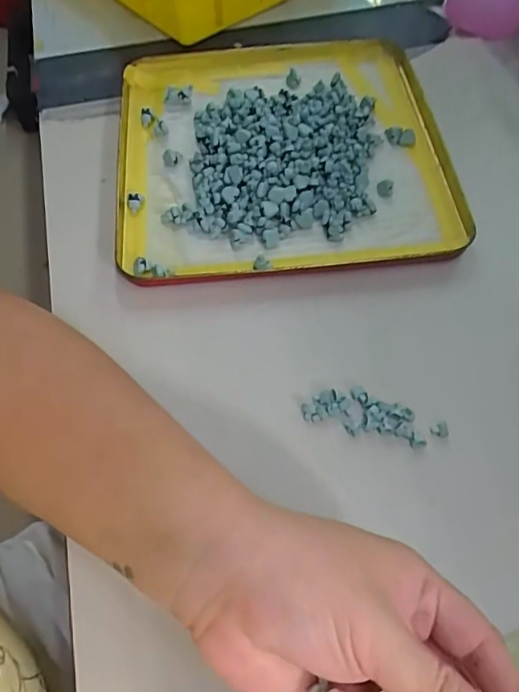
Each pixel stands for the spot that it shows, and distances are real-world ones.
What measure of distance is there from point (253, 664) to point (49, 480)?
0.11 m

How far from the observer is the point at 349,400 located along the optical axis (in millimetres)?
301

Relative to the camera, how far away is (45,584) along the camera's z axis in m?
0.39

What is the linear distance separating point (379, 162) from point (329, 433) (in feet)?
0.72

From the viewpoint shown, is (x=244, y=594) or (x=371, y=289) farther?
(x=371, y=289)

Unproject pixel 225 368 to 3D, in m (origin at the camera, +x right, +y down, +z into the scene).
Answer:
(-0.021, 0.014, 0.323)

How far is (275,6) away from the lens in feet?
1.72

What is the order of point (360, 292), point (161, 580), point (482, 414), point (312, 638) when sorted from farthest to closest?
point (360, 292), point (482, 414), point (161, 580), point (312, 638)

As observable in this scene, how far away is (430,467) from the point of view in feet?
0.94

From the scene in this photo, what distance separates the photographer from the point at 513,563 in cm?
26.2

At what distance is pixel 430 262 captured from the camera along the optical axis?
34.9cm

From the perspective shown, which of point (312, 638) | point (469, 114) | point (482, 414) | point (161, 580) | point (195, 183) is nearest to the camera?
point (312, 638)

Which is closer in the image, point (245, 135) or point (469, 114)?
point (245, 135)

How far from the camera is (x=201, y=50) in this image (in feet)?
1.57

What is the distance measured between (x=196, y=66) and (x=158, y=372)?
0.991 ft

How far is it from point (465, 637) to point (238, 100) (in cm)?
38.5

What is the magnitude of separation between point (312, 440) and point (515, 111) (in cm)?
34.5

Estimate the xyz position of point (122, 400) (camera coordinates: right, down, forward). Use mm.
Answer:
(-63, 25, 242)

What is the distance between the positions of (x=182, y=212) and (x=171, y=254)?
0.100 ft

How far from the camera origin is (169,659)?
24.0cm

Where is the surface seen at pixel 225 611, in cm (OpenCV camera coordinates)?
(-1.2, 9.2, 18.3)

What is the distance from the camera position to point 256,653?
184mm

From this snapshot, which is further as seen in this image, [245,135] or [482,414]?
[245,135]
